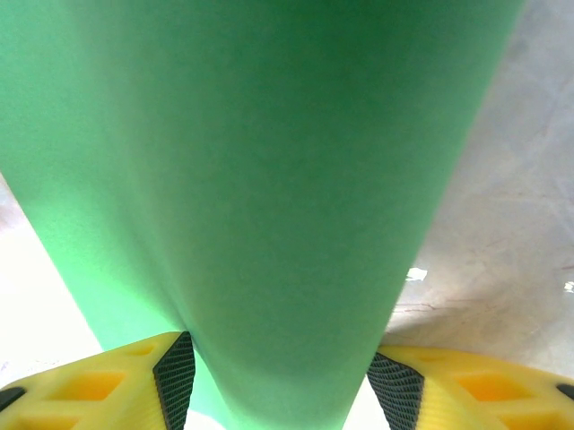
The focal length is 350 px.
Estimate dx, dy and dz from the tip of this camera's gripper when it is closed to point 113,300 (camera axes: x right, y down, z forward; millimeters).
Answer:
(-50, -11, 8)

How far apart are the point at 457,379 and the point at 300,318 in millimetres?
33

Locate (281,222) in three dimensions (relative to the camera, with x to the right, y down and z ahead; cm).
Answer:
(0.0, 0.1, 6.1)

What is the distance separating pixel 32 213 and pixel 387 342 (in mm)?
87

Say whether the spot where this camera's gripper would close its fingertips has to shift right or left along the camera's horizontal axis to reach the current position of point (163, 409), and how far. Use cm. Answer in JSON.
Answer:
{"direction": "left", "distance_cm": 2.7}

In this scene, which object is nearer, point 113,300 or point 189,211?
point 189,211

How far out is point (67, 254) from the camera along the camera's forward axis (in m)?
0.09

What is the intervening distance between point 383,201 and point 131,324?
0.297 feet

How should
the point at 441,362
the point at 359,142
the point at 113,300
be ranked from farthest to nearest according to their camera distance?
the point at 113,300 → the point at 441,362 → the point at 359,142

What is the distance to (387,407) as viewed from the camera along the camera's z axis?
0.291 ft

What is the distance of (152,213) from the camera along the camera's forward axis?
0.07 meters

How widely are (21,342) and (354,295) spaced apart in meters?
0.14

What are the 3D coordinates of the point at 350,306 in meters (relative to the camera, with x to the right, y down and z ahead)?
(0.014, 0.019, 0.072)

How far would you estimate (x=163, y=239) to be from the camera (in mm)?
74

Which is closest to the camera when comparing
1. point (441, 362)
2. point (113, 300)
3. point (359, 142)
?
point (359, 142)

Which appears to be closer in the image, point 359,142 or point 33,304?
point 359,142

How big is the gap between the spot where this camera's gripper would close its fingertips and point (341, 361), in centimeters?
1.5

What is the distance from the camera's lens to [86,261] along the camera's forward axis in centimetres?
9.1

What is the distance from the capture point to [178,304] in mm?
90

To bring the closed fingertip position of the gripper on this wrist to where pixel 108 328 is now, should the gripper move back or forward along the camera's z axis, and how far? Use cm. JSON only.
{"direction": "forward", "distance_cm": 2.1}

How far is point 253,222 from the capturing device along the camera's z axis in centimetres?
6.2

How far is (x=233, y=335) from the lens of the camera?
0.09 metres

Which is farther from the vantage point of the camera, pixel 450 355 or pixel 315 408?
pixel 315 408

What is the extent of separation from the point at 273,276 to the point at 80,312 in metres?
0.08

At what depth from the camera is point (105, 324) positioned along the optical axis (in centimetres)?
11.3

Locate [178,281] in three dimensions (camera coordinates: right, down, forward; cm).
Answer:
(-2.4, 1.5, 8.1)

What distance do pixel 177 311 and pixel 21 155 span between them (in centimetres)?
5.0
